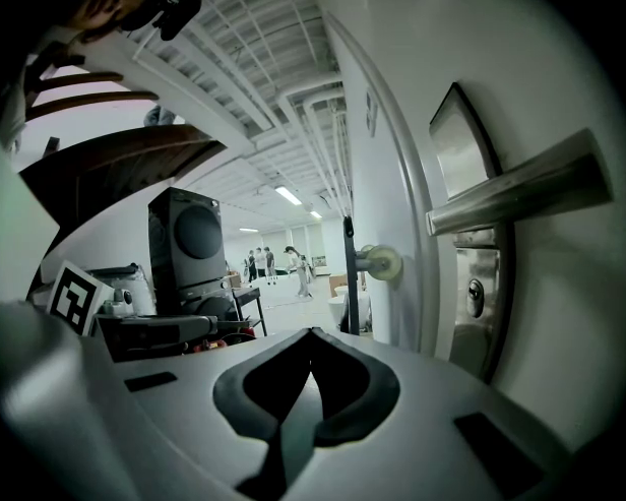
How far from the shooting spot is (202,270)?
1170 mm

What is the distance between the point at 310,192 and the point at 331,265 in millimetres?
2547

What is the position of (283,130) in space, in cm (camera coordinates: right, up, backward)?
(-30.1, 121.7, -131.8)

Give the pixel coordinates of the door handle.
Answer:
[517, 193]

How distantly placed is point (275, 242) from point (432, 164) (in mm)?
4971

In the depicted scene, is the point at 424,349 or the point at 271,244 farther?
the point at 271,244

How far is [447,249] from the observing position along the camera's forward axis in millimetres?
163

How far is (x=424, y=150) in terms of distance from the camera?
0.169 metres

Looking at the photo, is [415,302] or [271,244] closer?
[415,302]

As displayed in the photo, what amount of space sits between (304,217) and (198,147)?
3706 mm

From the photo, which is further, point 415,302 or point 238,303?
point 238,303

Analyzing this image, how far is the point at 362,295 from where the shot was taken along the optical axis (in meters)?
2.258

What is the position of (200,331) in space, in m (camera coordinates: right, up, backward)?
(-0.130, -0.094, -0.142)

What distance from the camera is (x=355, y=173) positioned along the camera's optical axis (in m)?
1.823

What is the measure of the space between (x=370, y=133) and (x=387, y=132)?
21.0 cm

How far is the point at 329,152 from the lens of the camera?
2061 mm

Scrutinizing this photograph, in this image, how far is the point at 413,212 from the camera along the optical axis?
0.913 ft

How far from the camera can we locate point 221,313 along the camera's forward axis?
49.85 inches

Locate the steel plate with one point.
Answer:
[466, 340]
